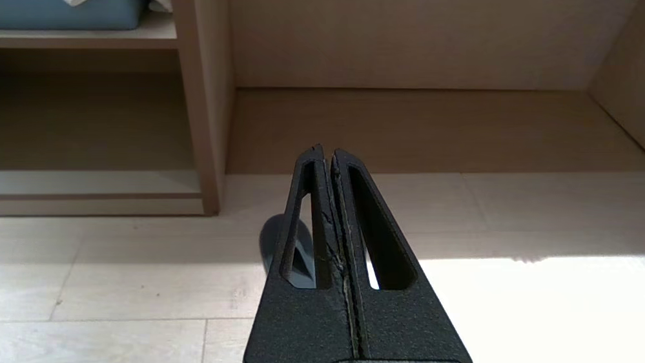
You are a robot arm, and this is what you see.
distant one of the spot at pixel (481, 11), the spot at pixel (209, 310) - the spot at pixel (481, 11)
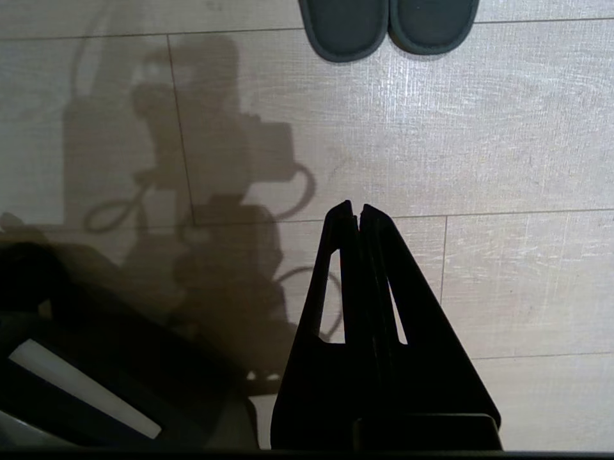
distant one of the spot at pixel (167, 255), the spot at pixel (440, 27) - the spot at pixel (167, 255)
